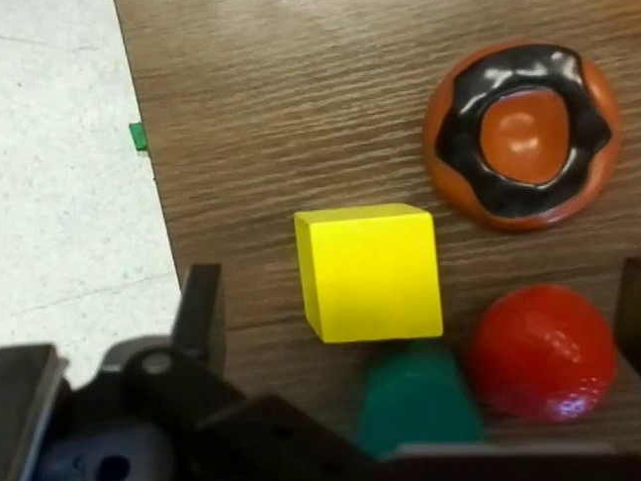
From the viewpoint of this photo, the chocolate-topped doughnut at pixel (x=522, y=136) is 0.221 m away.
The segment joining the chocolate-topped doughnut at pixel (x=522, y=136) and the red ball at pixel (x=544, y=353) has a length of 0.066 m.
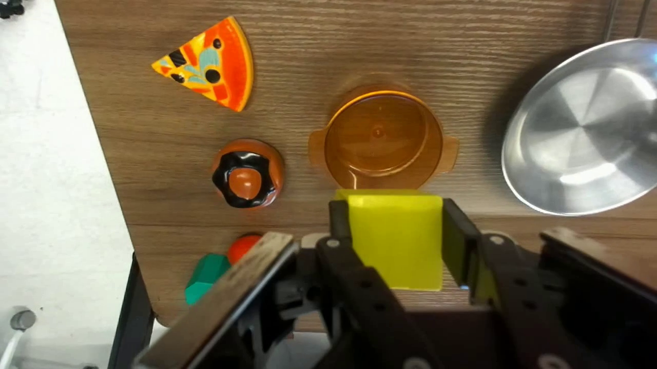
From the viewpoint of this photo, the pot at pixel (x=383, y=141) is 0.297 m away.
The segment joining the yellow block at pixel (x=396, y=249) and the pot at pixel (x=383, y=141) has a length of 0.152 m.
